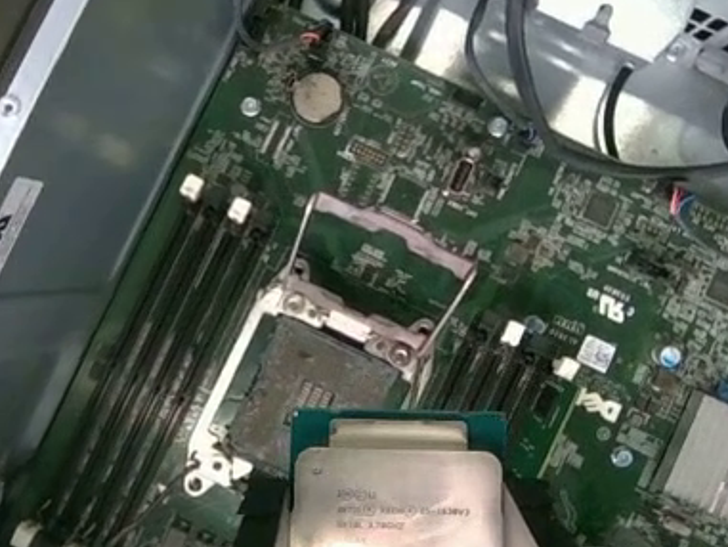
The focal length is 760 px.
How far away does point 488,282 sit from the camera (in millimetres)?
307

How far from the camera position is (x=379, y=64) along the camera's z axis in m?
0.306

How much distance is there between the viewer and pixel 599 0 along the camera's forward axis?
22.4cm

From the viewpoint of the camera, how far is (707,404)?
0.977 ft

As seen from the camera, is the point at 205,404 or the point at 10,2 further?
the point at 205,404

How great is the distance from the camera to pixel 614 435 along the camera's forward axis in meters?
0.308

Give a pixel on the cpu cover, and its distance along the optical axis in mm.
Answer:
[388,232], 307 mm

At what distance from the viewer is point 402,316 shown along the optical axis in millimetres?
306

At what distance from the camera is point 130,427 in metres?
0.304

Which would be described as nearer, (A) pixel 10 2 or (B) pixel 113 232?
(A) pixel 10 2

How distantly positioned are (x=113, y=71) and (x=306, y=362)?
13.9 centimetres

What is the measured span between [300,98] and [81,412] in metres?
0.153

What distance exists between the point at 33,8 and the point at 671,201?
0.231 m

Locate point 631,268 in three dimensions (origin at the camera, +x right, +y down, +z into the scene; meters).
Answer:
(0.108, -0.002, 0.307)

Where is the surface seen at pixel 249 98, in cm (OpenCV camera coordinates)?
(-4.7, -7.1, 30.4)

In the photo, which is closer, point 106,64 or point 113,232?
point 106,64

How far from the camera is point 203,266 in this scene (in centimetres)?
30.5

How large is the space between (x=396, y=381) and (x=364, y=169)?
86mm
